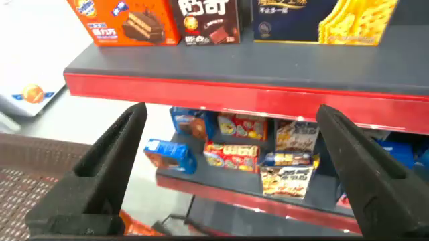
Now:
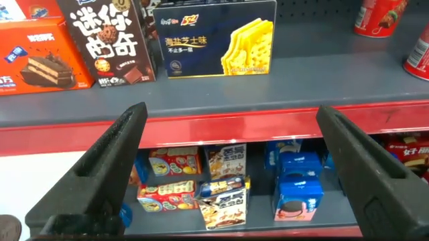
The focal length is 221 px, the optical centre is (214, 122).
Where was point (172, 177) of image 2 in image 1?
[237, 138]
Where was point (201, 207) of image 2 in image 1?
[262, 173]
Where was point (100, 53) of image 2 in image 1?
[190, 10]
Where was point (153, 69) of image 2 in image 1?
[240, 30]
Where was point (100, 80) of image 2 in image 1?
[186, 38]
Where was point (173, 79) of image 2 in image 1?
[259, 43]
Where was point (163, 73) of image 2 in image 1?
[250, 36]
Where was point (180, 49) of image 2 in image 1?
[273, 10]
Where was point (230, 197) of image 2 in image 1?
[295, 171]
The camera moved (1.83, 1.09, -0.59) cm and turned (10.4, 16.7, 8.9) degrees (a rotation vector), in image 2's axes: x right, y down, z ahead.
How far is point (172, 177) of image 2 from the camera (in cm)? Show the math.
In image 1: (237, 138)
Lens distortion: small
Corrected for the turn = (237, 138) rotated by (-10.4, -16.7, -8.9) degrees = (177, 181)
Shift in x = 177 - 172 = 5 px, too small to triangulate
Depth: about 66.0 cm
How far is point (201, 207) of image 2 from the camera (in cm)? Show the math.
In image 1: (262, 173)
Lens distortion: small
Corrected for the turn = (262, 173) rotated by (-10.4, -16.7, -8.9) degrees = (208, 212)
Shift in x = 208 - 201 = 7 px, too small to triangulate
Depth: about 49.1 cm
